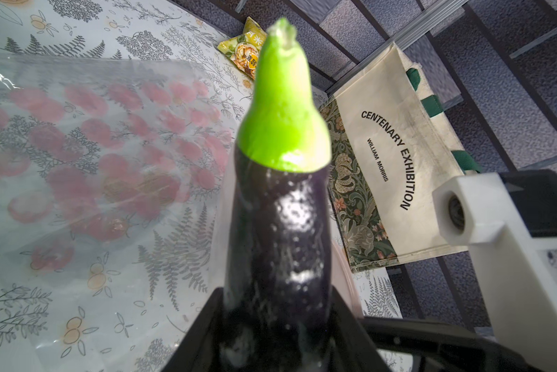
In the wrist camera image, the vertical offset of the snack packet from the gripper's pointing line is 0.065 meters up.
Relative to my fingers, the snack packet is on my left.
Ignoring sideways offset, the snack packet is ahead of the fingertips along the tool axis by 0.424 meters.
